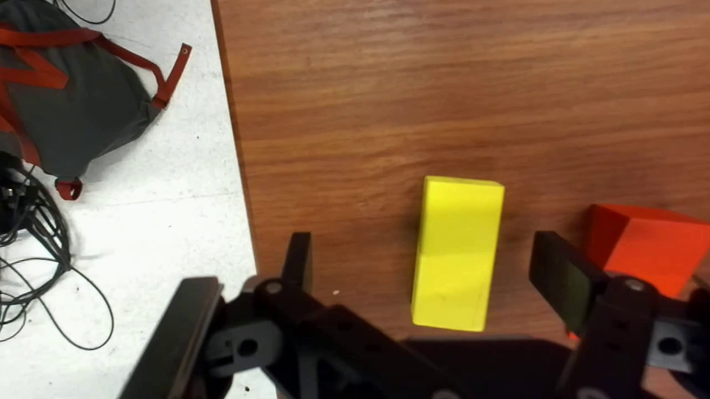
Q: Distance, the grey bag @ [80, 108] to the yellow block @ [462, 206]?
A: about 86.8 cm
Q: which of the yellow block and the grey bag does the camera see from farther away
A: the grey bag
Q: How wide should I open the fingers to get around the yellow block?
A: about 2.9 cm
Q: Along its longest axis, how long is the yellow block?
A: about 6.1 cm
